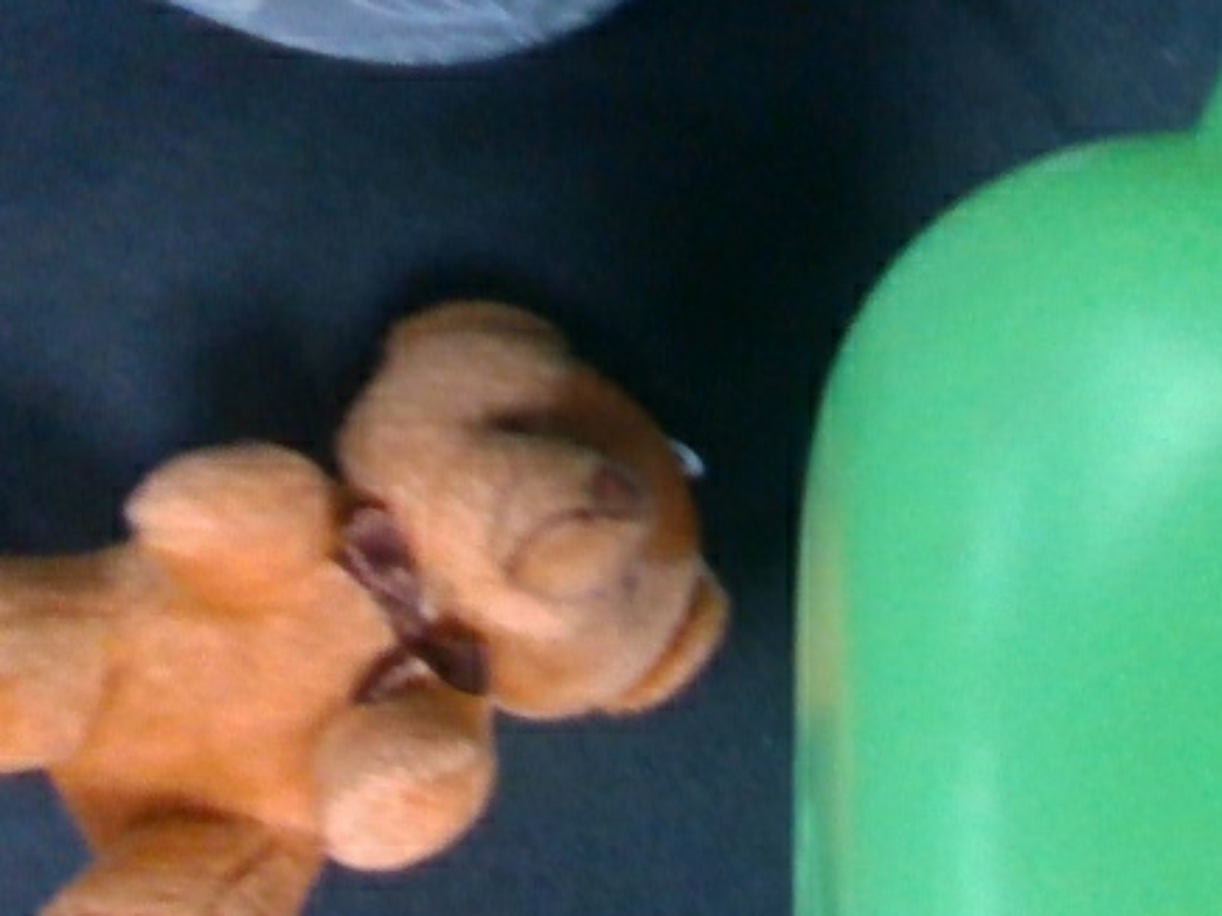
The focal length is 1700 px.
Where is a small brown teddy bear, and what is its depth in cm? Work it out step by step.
Pixel: (254, 692)
Opposite edges: (66, 802), (686, 479)
Size in the image = √((686 − 66)² + (802 − 479)²) = 699 px
Physical size ≈ 10.0 cm
Distance from the camera = focal length × physical size / size in the image = 1700 × 10.0 / 699 = 24.3 cm
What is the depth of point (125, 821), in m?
0.244
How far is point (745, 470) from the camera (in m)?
0.279
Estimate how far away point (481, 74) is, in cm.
28.1
